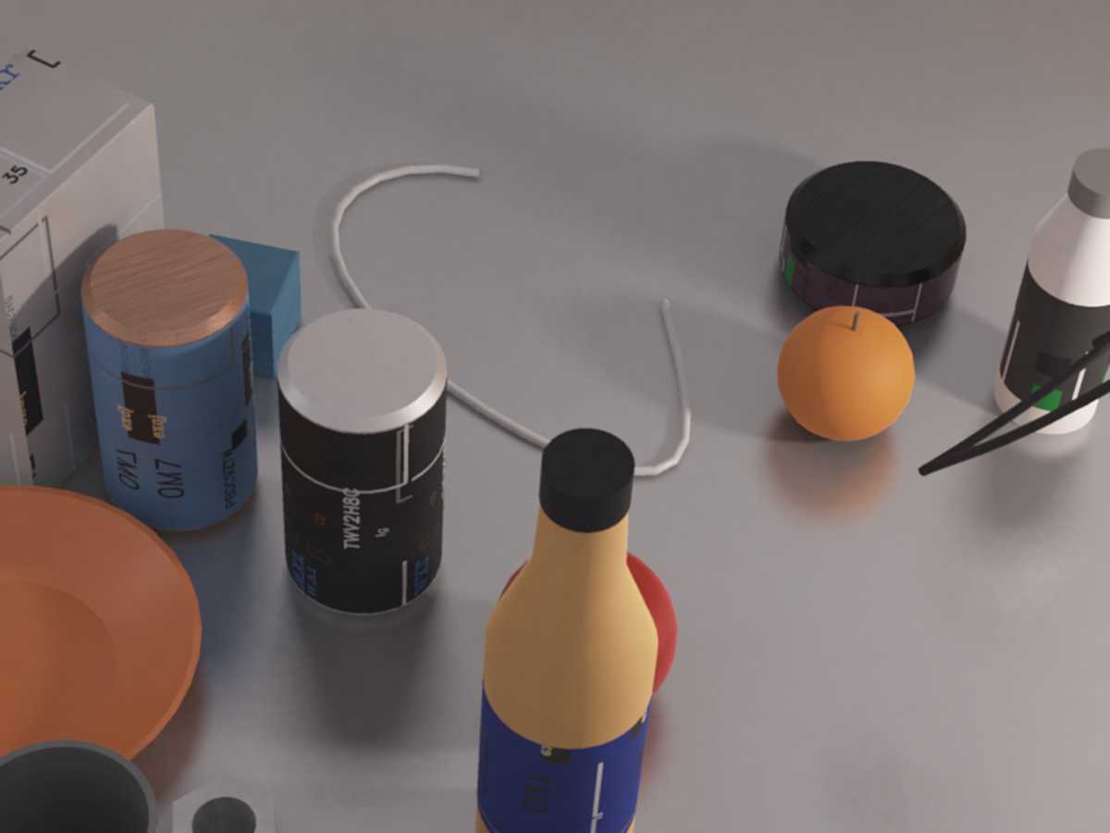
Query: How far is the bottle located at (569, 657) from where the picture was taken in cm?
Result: Approximately 84.1 cm.
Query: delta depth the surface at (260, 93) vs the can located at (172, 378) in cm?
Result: Approximately 26.7 cm.
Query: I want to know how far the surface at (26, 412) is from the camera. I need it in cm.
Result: Approximately 103.2 cm.
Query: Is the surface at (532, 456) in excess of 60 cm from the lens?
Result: Yes.
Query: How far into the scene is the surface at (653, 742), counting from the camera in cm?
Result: Approximately 101.1 cm.
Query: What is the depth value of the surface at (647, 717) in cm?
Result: Approximately 88.9 cm.
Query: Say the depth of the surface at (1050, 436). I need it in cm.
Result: Approximately 113.4 cm.
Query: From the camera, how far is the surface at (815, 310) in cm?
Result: Approximately 118.0 cm.
